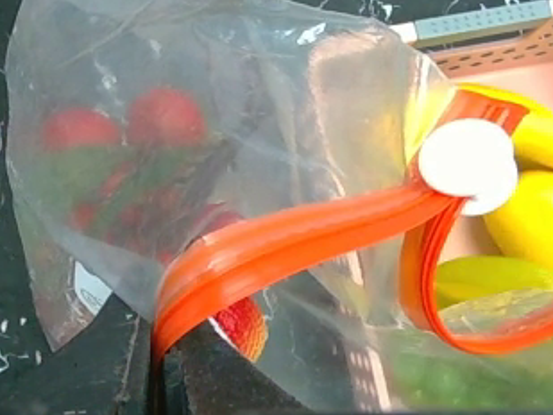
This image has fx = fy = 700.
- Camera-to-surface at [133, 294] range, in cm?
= 12.1
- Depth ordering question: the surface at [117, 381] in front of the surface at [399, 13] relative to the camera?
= yes
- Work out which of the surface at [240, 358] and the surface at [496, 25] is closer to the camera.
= surface at [240, 358]
